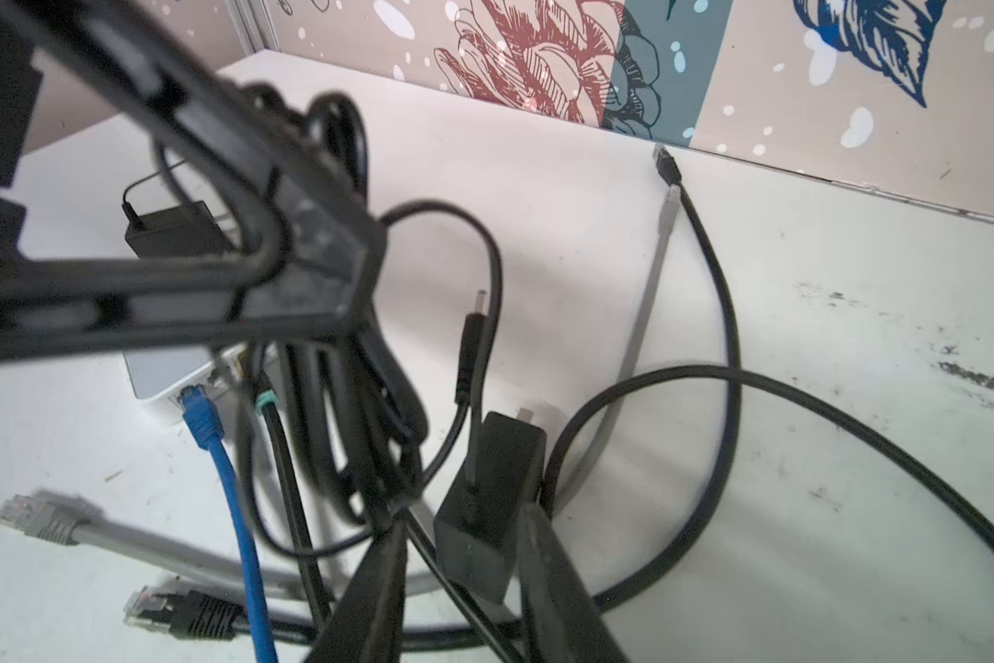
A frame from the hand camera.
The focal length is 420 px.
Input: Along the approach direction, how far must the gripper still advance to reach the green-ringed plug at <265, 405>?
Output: 0.102 m
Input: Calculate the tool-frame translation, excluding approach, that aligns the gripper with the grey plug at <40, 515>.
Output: left by 0.195 m and down by 0.087 m
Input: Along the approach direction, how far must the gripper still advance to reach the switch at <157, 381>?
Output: 0.111 m
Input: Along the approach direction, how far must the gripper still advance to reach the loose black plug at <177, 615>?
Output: 0.029 m
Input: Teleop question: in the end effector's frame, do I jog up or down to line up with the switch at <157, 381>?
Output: down
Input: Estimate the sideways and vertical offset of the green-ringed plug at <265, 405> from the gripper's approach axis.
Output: left by 0.099 m and down by 0.057 m
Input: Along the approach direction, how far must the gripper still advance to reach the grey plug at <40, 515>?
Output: 0.067 m
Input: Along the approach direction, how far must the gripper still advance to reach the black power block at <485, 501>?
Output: 0.032 m
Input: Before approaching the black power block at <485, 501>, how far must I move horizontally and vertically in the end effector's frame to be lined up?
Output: right by 0.009 m and down by 0.035 m
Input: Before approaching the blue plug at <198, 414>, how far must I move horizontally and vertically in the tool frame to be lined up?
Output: left by 0.131 m and down by 0.058 m
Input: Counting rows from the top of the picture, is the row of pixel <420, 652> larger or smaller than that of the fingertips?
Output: larger
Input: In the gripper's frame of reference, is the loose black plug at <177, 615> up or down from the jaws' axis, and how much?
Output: down by 0.092 m
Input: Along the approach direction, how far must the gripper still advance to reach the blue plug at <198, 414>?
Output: 0.098 m
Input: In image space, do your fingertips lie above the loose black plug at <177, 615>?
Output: yes
